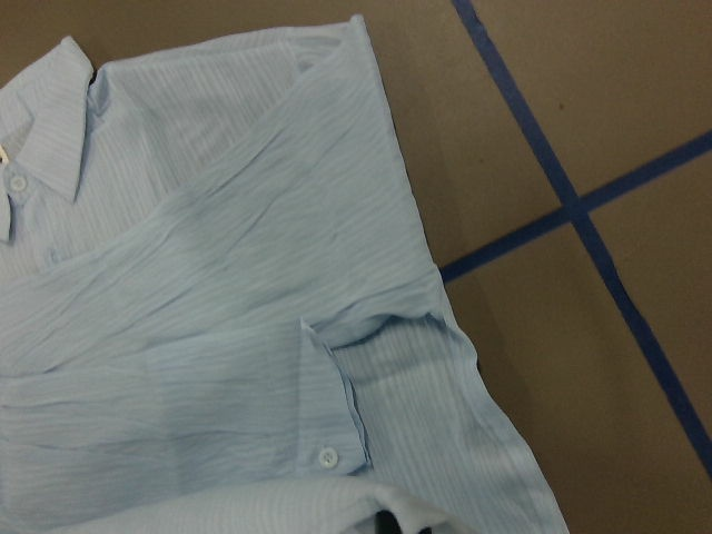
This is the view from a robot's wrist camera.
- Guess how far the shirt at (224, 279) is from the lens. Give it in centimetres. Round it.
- around 36 cm
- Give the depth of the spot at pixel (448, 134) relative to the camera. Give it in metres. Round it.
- around 0.32 m
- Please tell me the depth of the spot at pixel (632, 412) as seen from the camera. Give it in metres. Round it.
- around 0.29 m
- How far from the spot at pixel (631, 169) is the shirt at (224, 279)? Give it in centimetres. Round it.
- around 26 cm
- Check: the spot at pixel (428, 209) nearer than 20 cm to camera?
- no
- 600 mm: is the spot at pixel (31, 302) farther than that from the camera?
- no
